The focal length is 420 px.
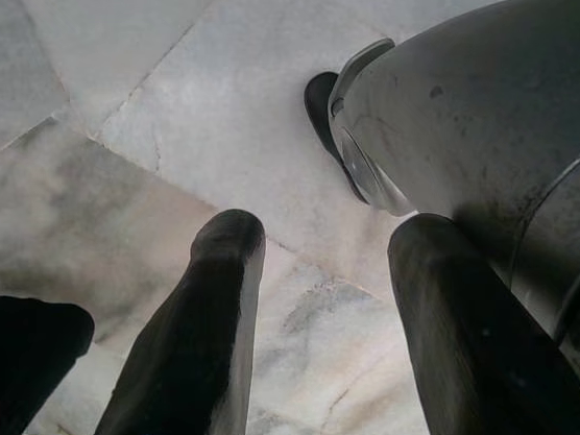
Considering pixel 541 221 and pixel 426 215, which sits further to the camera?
pixel 426 215

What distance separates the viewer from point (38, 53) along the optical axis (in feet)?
1.770

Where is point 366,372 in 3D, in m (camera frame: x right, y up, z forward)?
(0.126, -0.256, 0.679)

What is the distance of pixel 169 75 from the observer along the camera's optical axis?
1.794 ft

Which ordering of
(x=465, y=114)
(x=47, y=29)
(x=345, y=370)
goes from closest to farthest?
(x=465, y=114) < (x=47, y=29) < (x=345, y=370)

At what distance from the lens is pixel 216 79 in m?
0.548

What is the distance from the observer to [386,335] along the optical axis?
657 mm

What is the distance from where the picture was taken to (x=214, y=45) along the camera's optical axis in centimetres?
53.6

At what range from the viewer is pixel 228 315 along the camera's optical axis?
6.5 centimetres

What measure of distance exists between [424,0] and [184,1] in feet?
0.994

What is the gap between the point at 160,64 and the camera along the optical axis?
0.542 meters

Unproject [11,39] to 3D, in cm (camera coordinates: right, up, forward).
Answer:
(-36.0, 23.1, 53.5)

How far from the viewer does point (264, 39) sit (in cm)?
53.3

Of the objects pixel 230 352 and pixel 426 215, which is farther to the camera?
pixel 426 215

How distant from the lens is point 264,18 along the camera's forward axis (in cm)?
52.6

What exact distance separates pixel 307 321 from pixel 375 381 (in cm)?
16.0

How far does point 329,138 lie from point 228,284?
19.37 inches

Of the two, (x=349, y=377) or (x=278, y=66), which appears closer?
(x=278, y=66)

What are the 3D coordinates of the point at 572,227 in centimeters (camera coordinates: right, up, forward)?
(4.6, -0.2, 6.6)

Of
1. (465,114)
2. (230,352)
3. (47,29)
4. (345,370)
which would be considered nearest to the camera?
(230,352)

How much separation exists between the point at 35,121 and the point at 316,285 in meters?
0.458

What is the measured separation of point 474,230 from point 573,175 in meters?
0.025

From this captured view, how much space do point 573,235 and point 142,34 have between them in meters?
0.574
